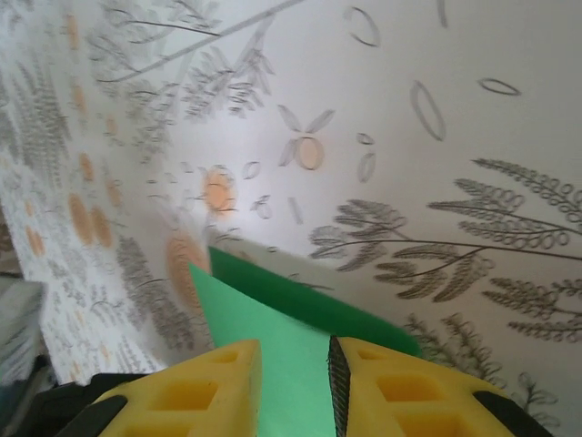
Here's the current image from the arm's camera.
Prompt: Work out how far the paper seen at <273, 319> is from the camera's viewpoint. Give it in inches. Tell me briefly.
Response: The paper seen at <273, 319> has a depth from the camera of 5.1in.

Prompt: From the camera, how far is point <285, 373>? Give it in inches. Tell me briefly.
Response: Measured from the camera, point <285, 373> is 5.3in away.

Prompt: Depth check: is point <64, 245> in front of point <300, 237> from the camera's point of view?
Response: no

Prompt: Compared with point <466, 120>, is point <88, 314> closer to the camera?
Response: no

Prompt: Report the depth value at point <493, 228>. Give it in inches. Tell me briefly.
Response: Along the camera's viewing axis, point <493, 228> is 2.8in out.

